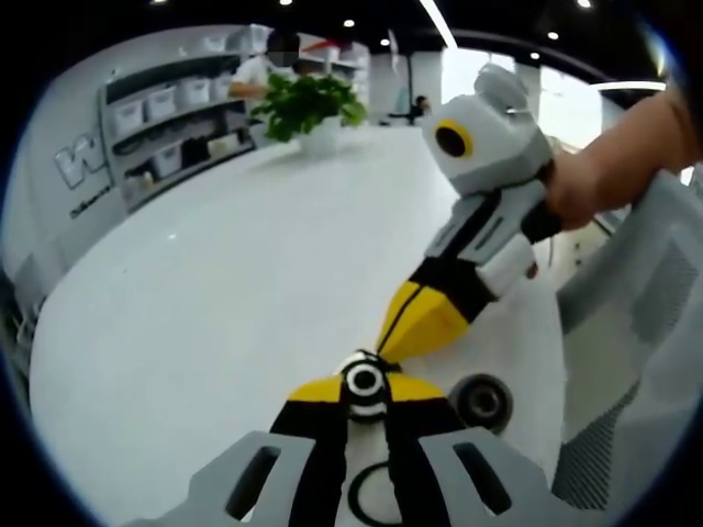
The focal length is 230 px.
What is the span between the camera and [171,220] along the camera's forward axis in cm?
42.2

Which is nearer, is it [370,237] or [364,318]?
[364,318]

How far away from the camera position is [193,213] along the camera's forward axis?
0.421 metres

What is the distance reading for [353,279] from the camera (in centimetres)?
21.7

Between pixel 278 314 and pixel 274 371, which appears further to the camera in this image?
pixel 278 314

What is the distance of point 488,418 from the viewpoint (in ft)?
0.309

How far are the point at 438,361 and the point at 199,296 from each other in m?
0.241

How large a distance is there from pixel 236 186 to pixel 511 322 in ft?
2.109

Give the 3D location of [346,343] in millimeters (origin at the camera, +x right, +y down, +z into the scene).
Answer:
(-9, 53, 164)

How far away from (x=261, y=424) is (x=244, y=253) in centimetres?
21.1

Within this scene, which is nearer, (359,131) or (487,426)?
(487,426)

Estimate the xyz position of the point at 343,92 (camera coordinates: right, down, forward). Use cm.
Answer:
(-4.6, -51.5, 53.6)

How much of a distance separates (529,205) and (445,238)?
6.4 centimetres

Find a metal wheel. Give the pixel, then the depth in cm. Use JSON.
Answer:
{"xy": [364, 379], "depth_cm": 12.6}

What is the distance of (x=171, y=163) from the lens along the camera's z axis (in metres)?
1.385

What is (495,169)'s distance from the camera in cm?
11.1

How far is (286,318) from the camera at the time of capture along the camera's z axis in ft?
0.605

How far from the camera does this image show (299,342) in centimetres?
16.6
